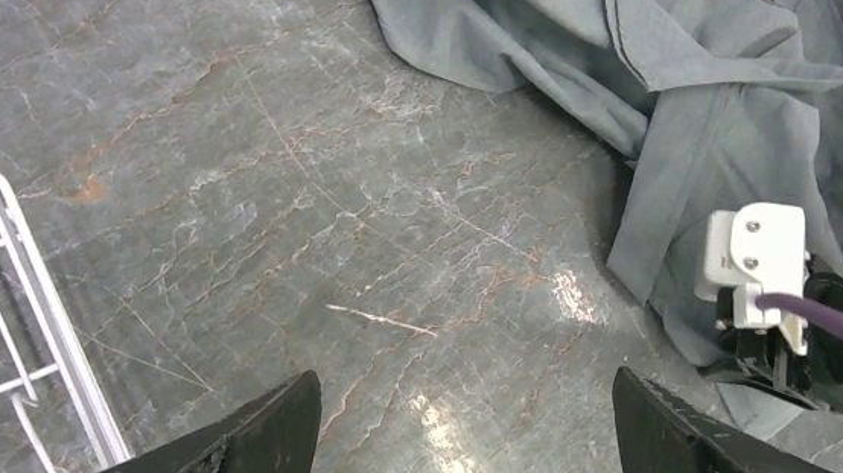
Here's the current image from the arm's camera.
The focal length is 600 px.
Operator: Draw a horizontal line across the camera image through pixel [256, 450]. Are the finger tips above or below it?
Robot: Above
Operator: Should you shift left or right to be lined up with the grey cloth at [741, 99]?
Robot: Right
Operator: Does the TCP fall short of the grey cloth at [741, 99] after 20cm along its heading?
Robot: Yes
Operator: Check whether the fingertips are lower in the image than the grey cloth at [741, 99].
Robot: Yes
